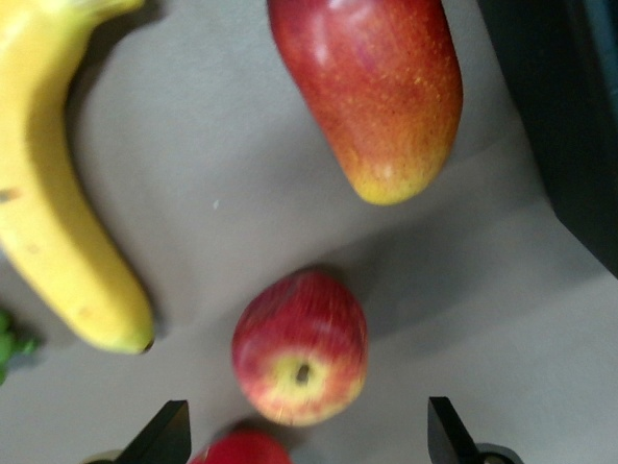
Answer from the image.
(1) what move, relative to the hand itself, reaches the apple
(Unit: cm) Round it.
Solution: left by 1 cm, up by 2 cm and forward by 2 cm
